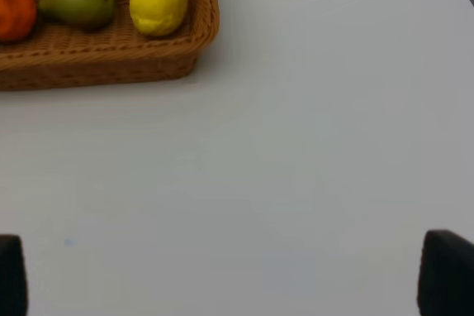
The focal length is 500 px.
Operator: Point to the orange basket, then give the depth in centimeters.
Robot: column 87, row 66, 52 centimetres
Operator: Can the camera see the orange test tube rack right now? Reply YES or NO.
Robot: NO
